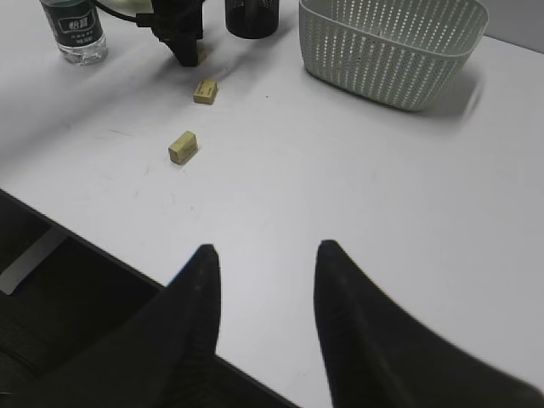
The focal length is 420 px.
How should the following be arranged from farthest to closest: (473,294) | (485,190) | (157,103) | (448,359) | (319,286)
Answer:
(157,103), (485,190), (473,294), (319,286), (448,359)

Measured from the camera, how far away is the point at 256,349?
32.9 cm

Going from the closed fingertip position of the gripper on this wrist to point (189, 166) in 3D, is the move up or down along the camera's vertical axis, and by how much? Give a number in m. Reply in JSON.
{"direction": "up", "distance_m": 0.049}

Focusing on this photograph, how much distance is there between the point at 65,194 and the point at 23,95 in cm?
17.3

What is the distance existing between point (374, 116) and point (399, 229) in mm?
163

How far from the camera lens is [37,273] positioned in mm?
1118

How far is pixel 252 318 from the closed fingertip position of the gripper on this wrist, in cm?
23.8

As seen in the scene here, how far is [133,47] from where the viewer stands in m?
0.569

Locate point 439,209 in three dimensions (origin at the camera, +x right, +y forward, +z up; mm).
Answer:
(164, 418, -21)

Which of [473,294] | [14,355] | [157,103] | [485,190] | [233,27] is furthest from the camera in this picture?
[14,355]

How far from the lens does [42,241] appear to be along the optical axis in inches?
45.95

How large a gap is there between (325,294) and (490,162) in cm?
42.3

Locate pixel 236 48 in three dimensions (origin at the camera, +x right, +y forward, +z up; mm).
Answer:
(-52, 579, 194)

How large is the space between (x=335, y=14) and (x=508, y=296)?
417 mm

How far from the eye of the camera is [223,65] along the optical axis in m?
0.553

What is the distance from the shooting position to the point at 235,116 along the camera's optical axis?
494 mm

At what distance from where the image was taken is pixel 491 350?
1.097ft

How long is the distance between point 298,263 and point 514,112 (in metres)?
0.345

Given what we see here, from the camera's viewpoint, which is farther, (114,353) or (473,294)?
(473,294)

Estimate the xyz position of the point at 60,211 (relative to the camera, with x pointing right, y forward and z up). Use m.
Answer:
(-0.205, 0.404, -0.022)

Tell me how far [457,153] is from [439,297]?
0.182 meters

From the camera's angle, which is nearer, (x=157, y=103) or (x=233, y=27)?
(x=157, y=103)

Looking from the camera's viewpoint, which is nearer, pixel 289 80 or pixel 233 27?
pixel 289 80

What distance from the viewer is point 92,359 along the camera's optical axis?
67mm

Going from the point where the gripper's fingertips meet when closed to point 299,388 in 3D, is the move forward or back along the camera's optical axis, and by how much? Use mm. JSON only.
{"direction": "forward", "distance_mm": 193}

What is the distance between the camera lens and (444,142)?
1.569 feet

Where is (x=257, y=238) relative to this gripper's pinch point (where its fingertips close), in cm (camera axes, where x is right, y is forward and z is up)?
(-1.5, 26.9, -2.2)
